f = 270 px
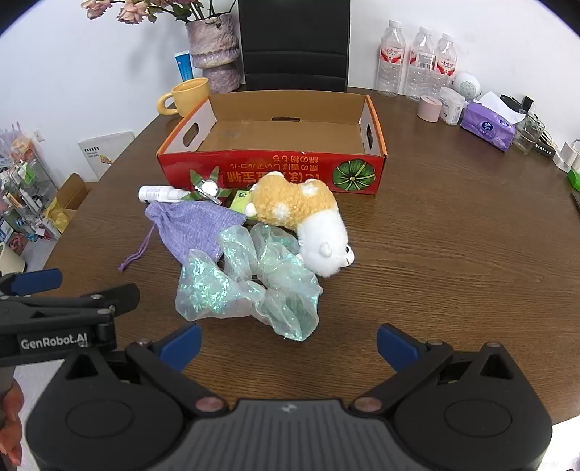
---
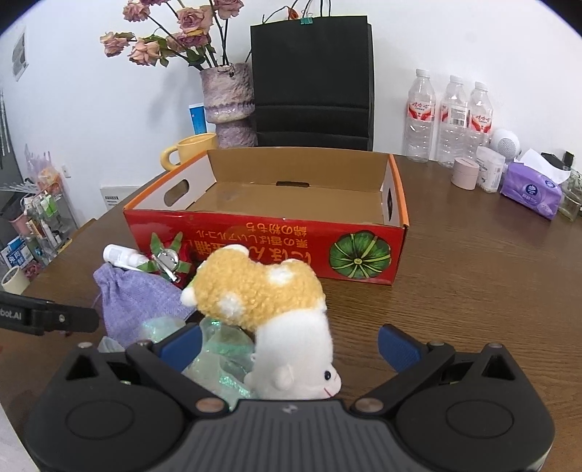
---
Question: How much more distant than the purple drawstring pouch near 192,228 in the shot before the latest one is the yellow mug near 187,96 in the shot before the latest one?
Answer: Relative to the purple drawstring pouch near 192,228 in the shot before the latest one, the yellow mug near 187,96 in the shot before the latest one is further back by 7.1 inches.

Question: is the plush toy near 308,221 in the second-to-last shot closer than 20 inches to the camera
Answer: yes

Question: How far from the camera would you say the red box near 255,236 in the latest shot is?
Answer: In camera coordinates, the red box near 255,236 in the latest shot has a depth of 10.3 inches.

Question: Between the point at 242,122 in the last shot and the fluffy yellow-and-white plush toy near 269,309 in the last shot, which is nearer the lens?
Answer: Of the fluffy yellow-and-white plush toy near 269,309 in the last shot and the point at 242,122 in the last shot, nearest the camera position is the fluffy yellow-and-white plush toy near 269,309 in the last shot.

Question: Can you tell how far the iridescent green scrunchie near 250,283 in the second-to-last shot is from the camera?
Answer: The iridescent green scrunchie near 250,283 in the second-to-last shot has a depth from the camera of 10.2 inches.

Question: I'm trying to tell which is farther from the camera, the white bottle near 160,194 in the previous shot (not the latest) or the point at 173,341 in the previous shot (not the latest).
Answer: Of the white bottle near 160,194 in the previous shot (not the latest) and the point at 173,341 in the previous shot (not the latest), the camera is farther from the white bottle near 160,194 in the previous shot (not the latest).

